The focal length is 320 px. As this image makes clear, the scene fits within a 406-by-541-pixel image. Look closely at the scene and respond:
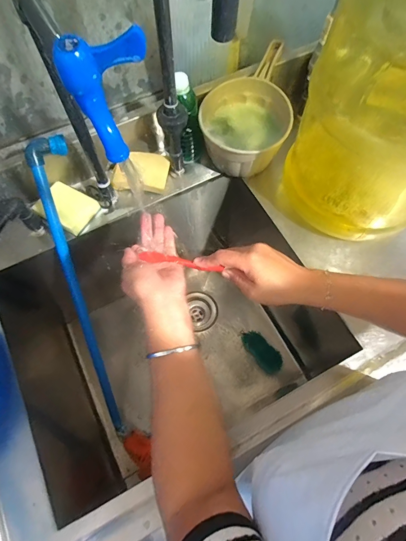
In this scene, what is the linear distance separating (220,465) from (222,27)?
1.328ft

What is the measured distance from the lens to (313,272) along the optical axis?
16.02 inches

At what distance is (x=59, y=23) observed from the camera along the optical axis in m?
0.554

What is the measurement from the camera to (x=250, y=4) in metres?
0.609

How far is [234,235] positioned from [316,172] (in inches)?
14.06

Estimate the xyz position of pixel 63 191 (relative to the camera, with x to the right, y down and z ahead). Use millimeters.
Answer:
(-271, -154, 633)

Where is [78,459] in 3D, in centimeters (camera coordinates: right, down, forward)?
(-28.6, 43.4, 74.7)

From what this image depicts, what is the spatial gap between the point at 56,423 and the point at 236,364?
0.461 metres

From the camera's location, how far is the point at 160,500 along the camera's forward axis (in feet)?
1.067

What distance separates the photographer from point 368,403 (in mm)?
307

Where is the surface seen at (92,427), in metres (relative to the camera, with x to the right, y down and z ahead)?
(-0.272, 0.387, 0.799)

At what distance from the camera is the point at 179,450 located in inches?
13.06

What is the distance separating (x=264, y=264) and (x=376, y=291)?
13.1 centimetres

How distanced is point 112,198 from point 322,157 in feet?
1.317

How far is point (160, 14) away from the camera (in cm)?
40.4

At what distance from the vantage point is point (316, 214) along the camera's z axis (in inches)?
22.67

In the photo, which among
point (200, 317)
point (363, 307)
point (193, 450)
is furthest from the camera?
point (200, 317)

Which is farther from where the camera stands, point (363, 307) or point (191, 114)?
point (191, 114)

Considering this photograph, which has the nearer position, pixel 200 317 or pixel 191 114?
pixel 191 114

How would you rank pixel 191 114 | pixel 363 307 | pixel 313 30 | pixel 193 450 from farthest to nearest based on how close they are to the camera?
pixel 313 30 > pixel 191 114 > pixel 363 307 > pixel 193 450

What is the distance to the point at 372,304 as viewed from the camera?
38.2 centimetres

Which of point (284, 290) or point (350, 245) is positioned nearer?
point (284, 290)

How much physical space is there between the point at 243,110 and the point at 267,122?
52 mm
